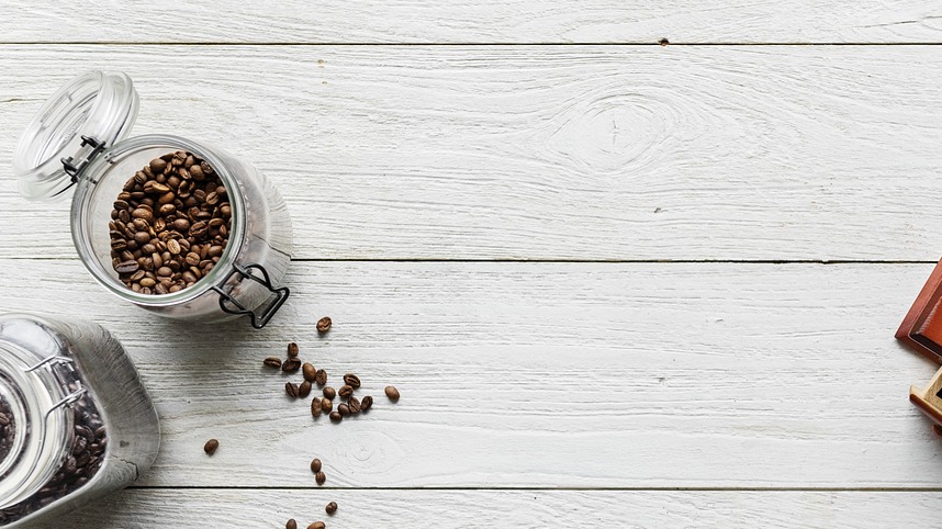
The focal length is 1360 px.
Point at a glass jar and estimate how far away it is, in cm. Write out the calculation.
Location: (113, 167)
Endpoints: (37, 116), (282, 302)
Size in the image = √((282 - 37)² + (302 - 116)²) = 308 px
Real size ≈ 16.5 cm
Depth = focal length × real size / size in the image = 1360 × 16.5 / 308 = 72.9 cm
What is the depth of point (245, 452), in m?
0.79
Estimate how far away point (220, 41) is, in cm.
79.4
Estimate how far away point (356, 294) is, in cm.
79.0
